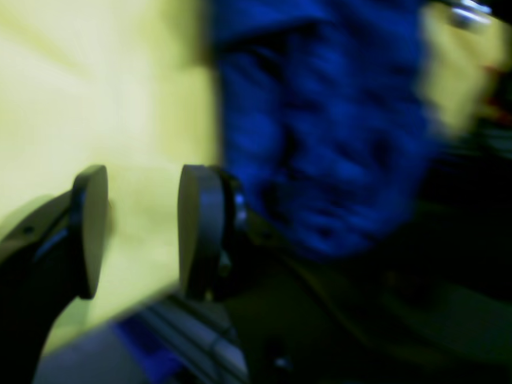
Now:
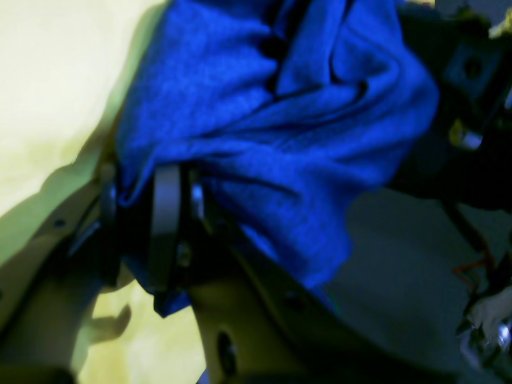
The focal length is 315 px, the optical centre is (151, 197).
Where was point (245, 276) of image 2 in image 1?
on the gripper
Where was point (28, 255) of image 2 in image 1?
on the gripper
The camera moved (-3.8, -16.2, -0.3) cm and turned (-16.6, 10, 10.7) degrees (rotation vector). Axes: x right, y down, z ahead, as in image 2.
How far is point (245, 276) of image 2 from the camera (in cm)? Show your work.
Match in image 1: it moves with the camera, so can't triangulate
Depth by eye ≈ 7.0 cm
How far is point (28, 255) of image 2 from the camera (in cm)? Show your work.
Match in image 1: it moves with the camera, so can't triangulate
Depth by eye ≈ 7.2 cm
